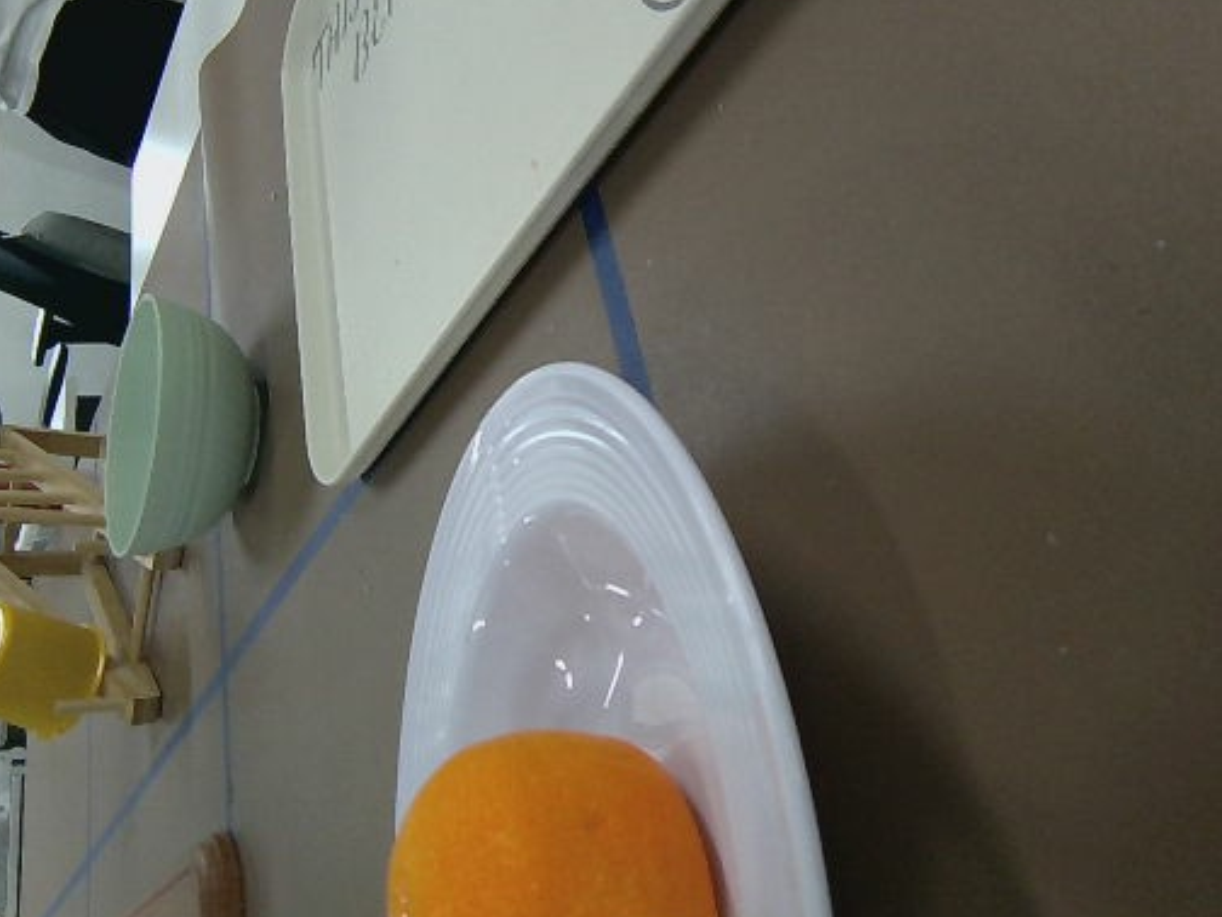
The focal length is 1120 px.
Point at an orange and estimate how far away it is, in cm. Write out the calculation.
Location: (546, 845)
Edge pixels: (393, 853), (706, 853)
Span in pixels = 706 - 393 = 313 px
True span ≈ 5.8 cm
Depth = focal length · true span / span in pixels = 1120 · 5.8 / 313 = 20.8 cm
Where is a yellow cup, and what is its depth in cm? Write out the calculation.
Location: (13, 663)
Edge pixels: (4, 720), (41, 615)
Span in pixels = √((41 - 4)² + (720 - 615)²) = 111 px
True span ≈ 6.7 cm
Depth = focal length · true span / span in pixels = 1120 · 6.7 / 111 = 67.6 cm
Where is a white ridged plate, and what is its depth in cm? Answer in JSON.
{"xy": [585, 590], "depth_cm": 25.7}
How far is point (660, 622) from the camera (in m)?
0.240
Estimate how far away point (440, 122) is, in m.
0.413
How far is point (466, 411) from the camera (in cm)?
37.5
